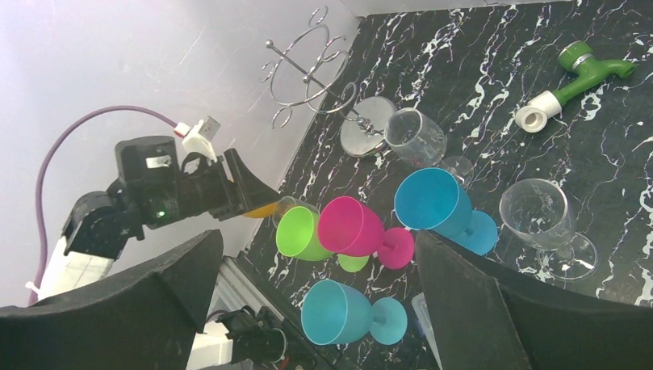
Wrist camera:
Input: How much distance separates the camera from point (118, 185)? In inches, please. No need to be exact. Write numbers in words.
Output: Seventeen inches
Input: How much distance separates the camera from point (565, 298)? In inches, please. No need to be exact. Write numbers in words.
Output: Three inches
Input: How much distance separates the camera from point (160, 19)? In inches, please. No need to be exact. Write numbers in words.
Output: Twenty-seven inches
Input: How much distance separates the camera from point (127, 231)? In inches, please. No need to be exact. Write numbers in words.
Output: Seventeen inches
Input: How much distance separates the camera from point (19, 290)? In inches, please. No need to be exact. Write numbers in words.
Output: Twenty-six inches
Input: How much distance separates the camera from point (198, 64)? In inches, please. No need to be exact. Write numbers in words.
Output: Twenty-nine inches
Input: How far does the camera sit from point (296, 147)? In inches, please. No need to be exact. Write numbers in words.
Output: Thirty-six inches
Input: How far is point (19, 290) located from point (565, 298)? In inches, please. No need to be exact. Write numbers in words.
Output: Thirty-five inches
